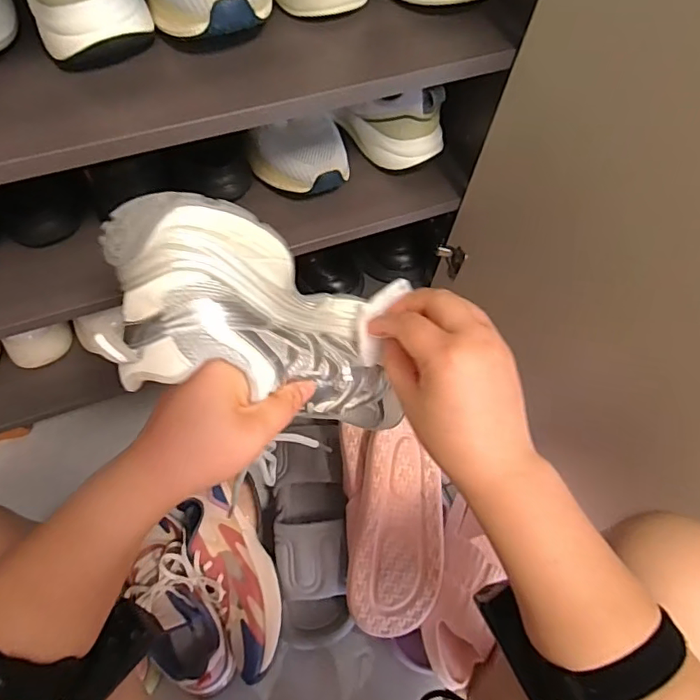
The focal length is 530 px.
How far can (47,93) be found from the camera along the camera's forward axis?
0.420 m

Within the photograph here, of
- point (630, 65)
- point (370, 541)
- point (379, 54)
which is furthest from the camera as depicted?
point (370, 541)

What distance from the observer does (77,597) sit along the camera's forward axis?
0.273 meters

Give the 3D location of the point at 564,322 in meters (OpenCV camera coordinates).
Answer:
(0.253, -0.034, 0.633)

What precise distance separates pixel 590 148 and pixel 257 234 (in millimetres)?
442

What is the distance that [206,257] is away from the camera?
29.6 centimetres

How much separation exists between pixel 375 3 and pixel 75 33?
0.266m

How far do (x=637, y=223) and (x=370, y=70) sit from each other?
32.2cm

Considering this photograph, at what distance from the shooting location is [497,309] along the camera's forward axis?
0.679 meters

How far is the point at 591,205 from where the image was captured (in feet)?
1.947

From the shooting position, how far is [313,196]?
60.8 centimetres

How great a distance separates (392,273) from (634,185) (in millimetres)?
337

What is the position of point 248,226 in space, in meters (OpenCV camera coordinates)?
(-0.060, -0.072, 0.304)

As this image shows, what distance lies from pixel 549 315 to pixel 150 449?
508 mm

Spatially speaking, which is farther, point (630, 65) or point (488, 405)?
point (630, 65)

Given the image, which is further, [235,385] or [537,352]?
[537,352]

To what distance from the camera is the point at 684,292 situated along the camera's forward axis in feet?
1.758

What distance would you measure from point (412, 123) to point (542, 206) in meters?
0.183

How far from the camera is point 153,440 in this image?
0.943ft

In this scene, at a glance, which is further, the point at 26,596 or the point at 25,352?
the point at 25,352

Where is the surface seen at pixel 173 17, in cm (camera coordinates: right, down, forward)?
(-14.2, -26.8, 41.0)

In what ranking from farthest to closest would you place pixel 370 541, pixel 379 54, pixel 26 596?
pixel 370 541, pixel 379 54, pixel 26 596

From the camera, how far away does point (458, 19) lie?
19.35 inches
